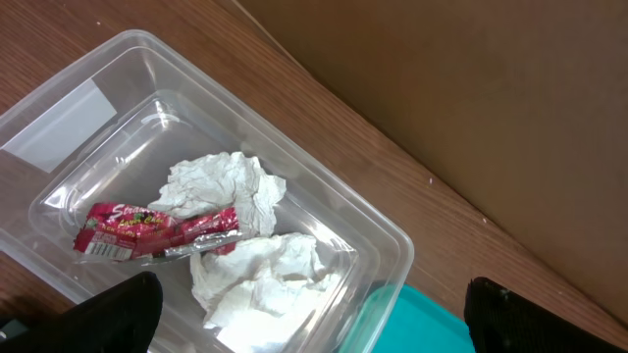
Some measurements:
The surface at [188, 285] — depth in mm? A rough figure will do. 316 millimeters
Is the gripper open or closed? The gripper is open.
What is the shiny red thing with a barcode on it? A snack or candy wrapper
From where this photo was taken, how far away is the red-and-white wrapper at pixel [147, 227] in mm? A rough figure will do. 294 millimeters
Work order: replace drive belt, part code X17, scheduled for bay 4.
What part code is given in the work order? X17
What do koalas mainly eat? Koalas mainly eat eucalyptus leaves.
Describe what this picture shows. A clear plastic container holding crumpled white tissues and a wrapper sits on a brown wood-grain surface, with a turquoise object next to it and dark gripper fingers at the bottom of the view.
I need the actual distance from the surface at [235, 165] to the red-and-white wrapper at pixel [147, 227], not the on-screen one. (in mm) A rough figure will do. 102 millimeters
